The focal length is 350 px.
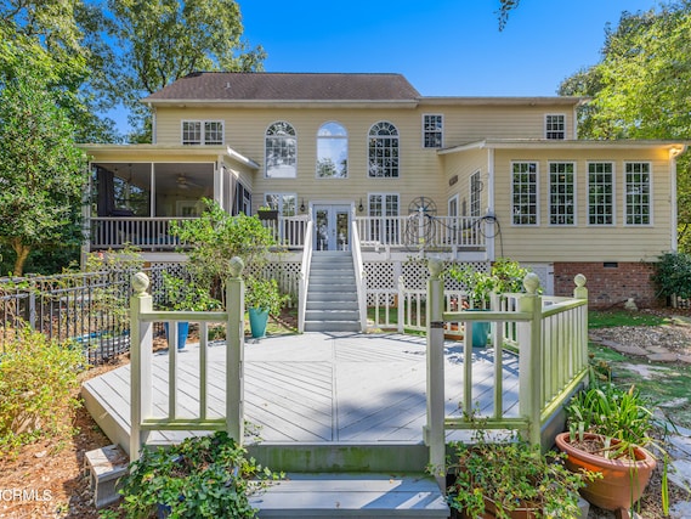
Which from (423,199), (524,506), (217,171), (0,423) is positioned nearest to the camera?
(524,506)

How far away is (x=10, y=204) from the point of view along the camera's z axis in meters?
8.11

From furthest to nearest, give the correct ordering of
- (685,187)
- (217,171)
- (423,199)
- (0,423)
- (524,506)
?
(685,187) > (423,199) > (217,171) > (0,423) > (524,506)

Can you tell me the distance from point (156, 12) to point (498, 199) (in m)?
18.9

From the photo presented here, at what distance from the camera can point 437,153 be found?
13299 mm

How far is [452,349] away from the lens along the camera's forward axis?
521cm

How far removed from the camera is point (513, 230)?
10387 mm

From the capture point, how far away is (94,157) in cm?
993

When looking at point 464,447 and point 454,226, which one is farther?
point 454,226

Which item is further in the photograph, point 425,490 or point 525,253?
point 525,253

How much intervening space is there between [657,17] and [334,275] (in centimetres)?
1462

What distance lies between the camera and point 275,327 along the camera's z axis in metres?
7.40

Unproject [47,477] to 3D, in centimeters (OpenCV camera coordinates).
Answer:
(-221, 161, 253)

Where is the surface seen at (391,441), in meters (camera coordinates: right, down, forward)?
(0.32, 1.27, 2.47)

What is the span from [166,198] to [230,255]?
39.4ft

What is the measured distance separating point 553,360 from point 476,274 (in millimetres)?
2757

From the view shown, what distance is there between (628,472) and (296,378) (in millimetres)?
2812

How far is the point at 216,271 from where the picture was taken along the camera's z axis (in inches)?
252

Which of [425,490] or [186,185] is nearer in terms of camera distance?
[425,490]

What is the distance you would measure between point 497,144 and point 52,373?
34.6 feet

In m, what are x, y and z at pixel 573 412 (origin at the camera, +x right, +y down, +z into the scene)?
(1.90, 1.27, 3.02)

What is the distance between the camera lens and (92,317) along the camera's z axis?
5.18 m

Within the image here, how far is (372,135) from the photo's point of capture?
13449 mm
